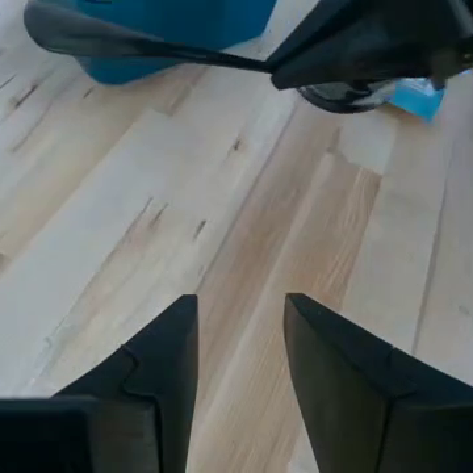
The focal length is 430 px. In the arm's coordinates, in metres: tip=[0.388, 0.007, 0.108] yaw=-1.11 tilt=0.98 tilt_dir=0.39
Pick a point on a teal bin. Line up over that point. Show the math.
Teal bin: pixel (208, 24)
Spot straight below the gripper: (206, 423)
Gap right in the picture ≈ -0.003 m
Gap up in the picture ≈ 0.281 m
Picture right, in the arm's axes = (cos(yaw), sin(yaw)) = (cos(-1.11), sin(-1.11)) = (0.445, -0.896)
Picture up, in the arm's axes = (-sin(yaw), cos(yaw)) = (0.896, 0.445)
Move = gap right * picture right + gap up * picture up = -0.003 * (0.445, -0.896) + 0.281 * (0.896, 0.445) = (0.250, 0.128) m
Target = tip + move = (0.388, 0.007) + (0.250, 0.128) = (0.638, 0.135) m
Length of the move = sqrt(0.250^2 + 0.128^2) = 0.281 m
Lined up already (within 0.02 m)? 0.281 >= 0.02, so no
